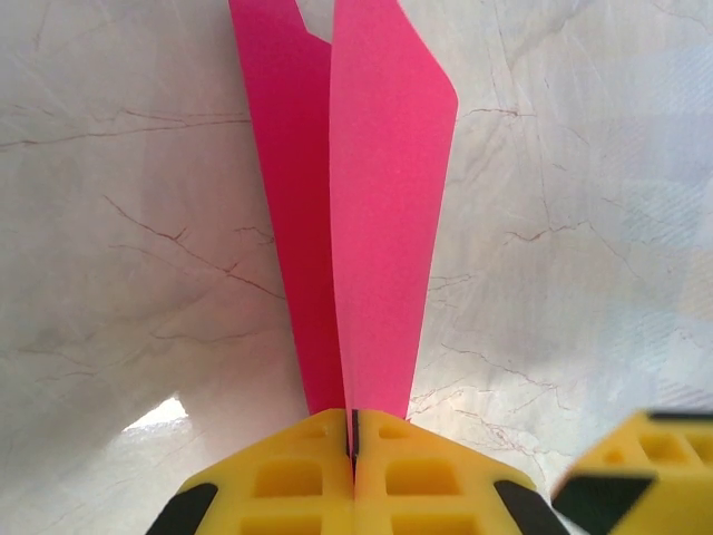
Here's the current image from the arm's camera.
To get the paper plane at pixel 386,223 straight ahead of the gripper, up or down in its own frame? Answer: up
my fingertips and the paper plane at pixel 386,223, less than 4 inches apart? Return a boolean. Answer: true
